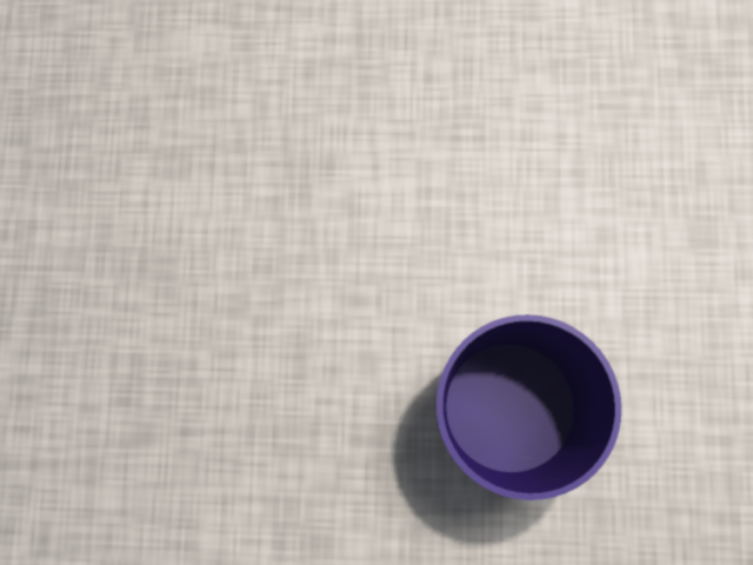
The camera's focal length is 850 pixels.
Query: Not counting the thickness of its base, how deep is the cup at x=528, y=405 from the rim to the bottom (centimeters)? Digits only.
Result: 9.1
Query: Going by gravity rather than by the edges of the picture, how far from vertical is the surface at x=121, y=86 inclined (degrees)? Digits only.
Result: 90
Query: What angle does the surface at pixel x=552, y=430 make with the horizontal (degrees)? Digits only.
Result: 0
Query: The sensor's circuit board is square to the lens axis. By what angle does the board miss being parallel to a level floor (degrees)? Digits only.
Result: 10
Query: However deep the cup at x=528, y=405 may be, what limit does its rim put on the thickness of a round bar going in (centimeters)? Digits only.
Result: 7.6
